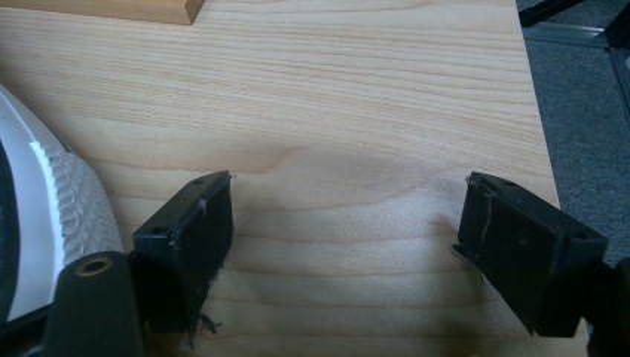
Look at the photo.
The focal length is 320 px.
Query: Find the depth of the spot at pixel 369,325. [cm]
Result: About 9.3 cm
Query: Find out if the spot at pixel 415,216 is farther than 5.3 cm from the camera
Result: Yes
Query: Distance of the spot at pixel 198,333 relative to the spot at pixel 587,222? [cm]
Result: About 92.8 cm
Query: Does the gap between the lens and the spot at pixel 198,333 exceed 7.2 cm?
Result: Yes
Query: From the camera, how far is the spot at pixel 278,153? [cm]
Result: About 12.0 cm
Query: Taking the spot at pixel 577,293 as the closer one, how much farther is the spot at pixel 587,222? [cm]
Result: About 67.7 cm
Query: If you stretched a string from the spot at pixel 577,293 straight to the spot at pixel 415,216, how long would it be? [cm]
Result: About 5.0 cm
